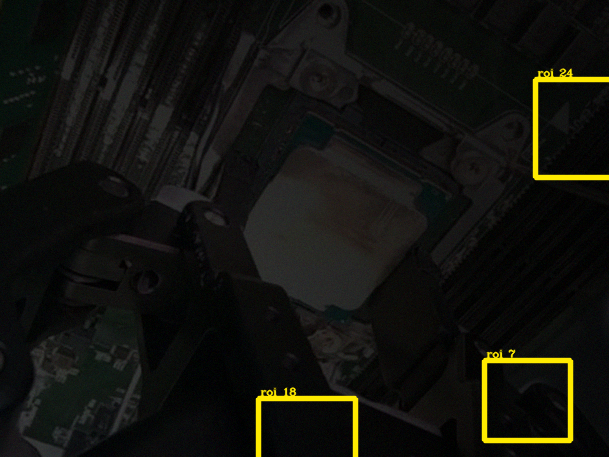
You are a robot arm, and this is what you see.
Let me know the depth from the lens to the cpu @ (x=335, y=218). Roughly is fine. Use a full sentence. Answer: From the viewpoint of this photo, the cpu @ (x=335, y=218) is 14 centimeters away.
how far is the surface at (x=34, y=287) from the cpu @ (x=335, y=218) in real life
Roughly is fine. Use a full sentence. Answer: distance from the cpu @ (x=335, y=218) to the surface at (x=34, y=287) is roughly 8 centimeters
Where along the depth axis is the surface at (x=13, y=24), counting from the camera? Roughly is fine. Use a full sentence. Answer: The camera is separated from the surface at (x=13, y=24) by 10 centimeters.
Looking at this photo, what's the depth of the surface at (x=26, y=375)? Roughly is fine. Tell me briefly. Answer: The scene depth at the surface at (x=26, y=375) is 6 centimeters.
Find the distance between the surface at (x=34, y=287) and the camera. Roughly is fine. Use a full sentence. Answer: The range from the camera to the surface at (x=34, y=287) is 8 centimeters.
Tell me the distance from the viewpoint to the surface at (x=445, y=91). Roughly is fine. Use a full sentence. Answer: The range from the camera to the surface at (x=445, y=91) is 14 centimeters.
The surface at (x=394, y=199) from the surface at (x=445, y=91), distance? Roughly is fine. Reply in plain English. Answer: Straight-line distance, the surface at (x=394, y=199) to the surface at (x=445, y=91): 3 centimeters.
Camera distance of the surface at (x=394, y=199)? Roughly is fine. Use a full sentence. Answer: The surface at (x=394, y=199) has a depth from the camera of 14 centimeters.
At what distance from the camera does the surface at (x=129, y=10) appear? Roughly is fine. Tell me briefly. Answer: The surface at (x=129, y=10) sits 12 centimeters from the camera.
